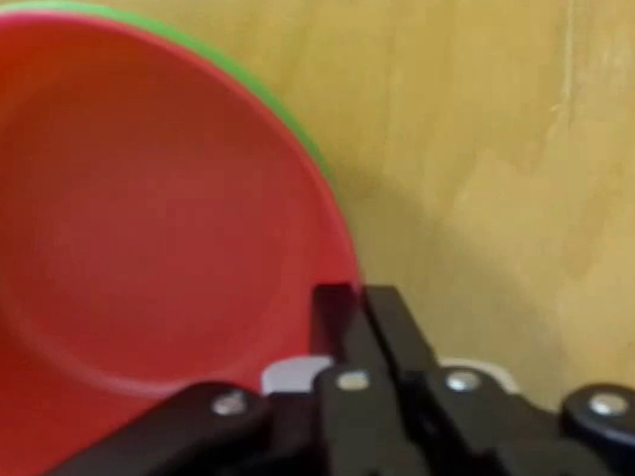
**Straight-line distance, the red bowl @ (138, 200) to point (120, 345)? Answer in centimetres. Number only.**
4.2

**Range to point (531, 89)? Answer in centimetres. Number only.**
24.9

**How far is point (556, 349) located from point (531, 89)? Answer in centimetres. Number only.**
8.0

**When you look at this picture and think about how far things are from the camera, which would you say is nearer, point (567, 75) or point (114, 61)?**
point (114, 61)

